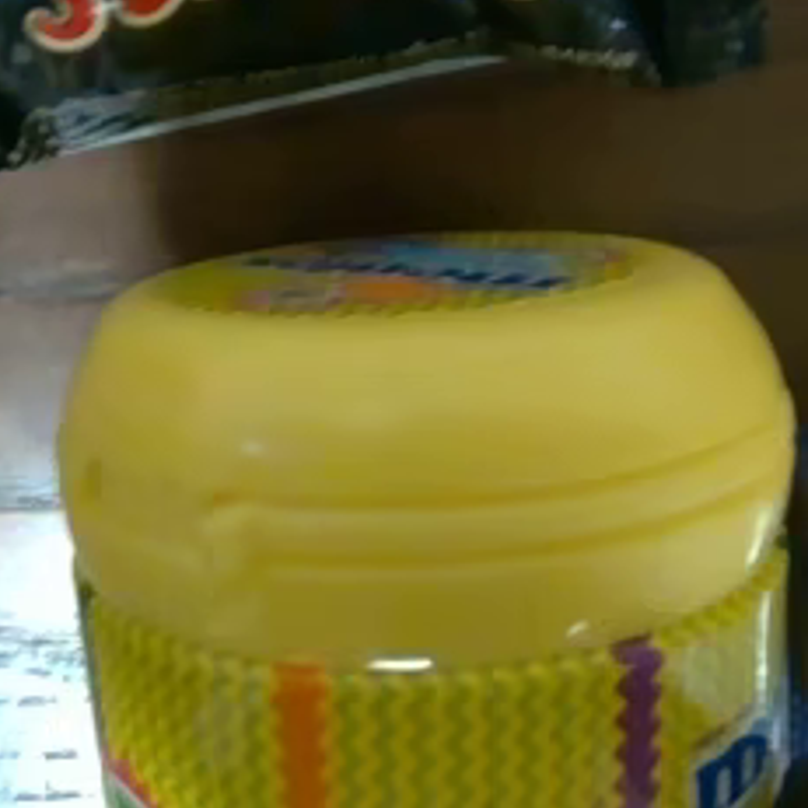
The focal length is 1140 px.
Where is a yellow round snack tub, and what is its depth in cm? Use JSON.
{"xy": [431, 438], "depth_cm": 6.8}
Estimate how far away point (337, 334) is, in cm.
7.1
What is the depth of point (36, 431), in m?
0.127
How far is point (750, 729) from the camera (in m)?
0.079
